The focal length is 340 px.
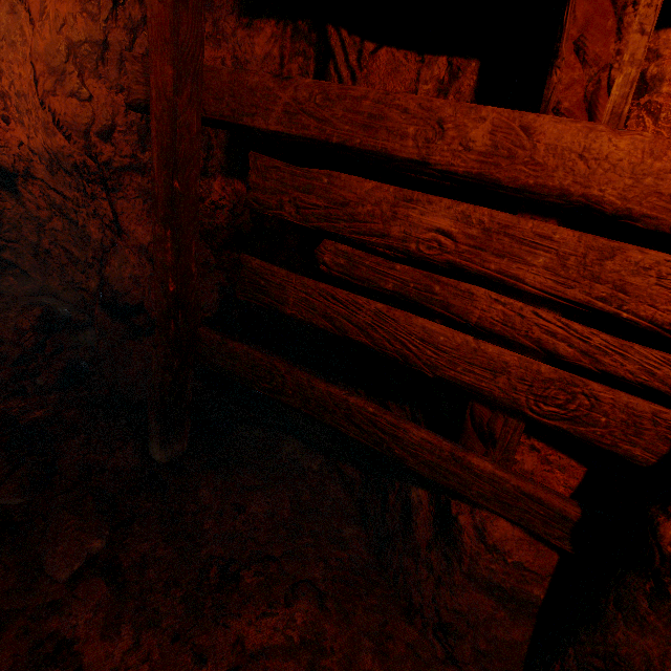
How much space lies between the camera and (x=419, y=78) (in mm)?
1592

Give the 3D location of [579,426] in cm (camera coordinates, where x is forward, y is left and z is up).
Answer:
(133, -96, -36)

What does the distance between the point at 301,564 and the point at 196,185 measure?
2.18 metres

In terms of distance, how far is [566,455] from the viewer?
5.13 feet

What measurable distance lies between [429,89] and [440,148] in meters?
0.59

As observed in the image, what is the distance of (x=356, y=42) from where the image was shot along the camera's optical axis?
1.63 m

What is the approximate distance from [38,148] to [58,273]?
1.22 meters

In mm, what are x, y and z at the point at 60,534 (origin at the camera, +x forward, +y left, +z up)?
(1704, 1398, -1009)

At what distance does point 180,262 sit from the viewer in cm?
180

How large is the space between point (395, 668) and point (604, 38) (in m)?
2.67

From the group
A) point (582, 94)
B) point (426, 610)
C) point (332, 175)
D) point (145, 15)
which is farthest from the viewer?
point (145, 15)

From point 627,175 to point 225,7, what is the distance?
6.95 ft

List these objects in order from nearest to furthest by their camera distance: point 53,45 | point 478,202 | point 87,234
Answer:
point 478,202, point 53,45, point 87,234

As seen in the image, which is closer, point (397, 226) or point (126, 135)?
point (397, 226)

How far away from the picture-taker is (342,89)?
1.31 m

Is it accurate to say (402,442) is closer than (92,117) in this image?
Yes

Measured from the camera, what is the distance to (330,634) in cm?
168

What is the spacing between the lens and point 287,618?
66.6 inches

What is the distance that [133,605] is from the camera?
1.64 m

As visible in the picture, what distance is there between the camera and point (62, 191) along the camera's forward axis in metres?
3.06

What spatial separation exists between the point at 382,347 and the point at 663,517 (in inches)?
44.4

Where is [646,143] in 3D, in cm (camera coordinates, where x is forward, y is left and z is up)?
(100, -93, 57)
